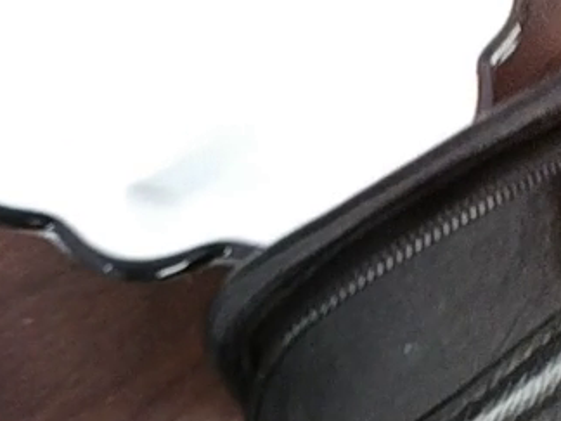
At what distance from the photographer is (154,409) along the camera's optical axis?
0.466 feet

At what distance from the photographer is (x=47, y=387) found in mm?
139

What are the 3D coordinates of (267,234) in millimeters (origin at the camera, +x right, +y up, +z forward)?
(-2, -4, 105)

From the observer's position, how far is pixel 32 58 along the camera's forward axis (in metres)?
0.104

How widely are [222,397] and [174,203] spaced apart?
0.210ft

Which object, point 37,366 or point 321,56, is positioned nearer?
point 321,56

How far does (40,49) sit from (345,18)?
5.9 cm

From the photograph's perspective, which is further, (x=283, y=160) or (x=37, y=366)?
(x=37, y=366)

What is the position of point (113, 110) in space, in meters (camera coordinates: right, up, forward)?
(-0.030, 0.019, 0.104)

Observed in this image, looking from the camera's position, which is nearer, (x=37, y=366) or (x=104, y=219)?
(x=104, y=219)

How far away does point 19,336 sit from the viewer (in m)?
0.139

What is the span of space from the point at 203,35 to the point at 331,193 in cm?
3.8

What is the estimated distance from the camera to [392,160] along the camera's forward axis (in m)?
0.108

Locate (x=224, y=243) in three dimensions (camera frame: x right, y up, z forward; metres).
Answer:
(-0.010, -0.006, 0.104)

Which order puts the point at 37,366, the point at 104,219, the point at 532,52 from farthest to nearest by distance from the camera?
the point at 532,52, the point at 37,366, the point at 104,219

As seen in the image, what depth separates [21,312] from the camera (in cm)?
14.0

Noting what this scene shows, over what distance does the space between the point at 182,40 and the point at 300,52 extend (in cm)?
2.2

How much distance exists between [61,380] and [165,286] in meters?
0.037

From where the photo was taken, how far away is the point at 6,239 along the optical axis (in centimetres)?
14.1

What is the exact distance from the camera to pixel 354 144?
10.8cm

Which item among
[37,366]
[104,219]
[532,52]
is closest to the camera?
[104,219]

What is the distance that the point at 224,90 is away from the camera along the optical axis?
4.19 inches

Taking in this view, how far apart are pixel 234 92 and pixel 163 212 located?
2.6 cm
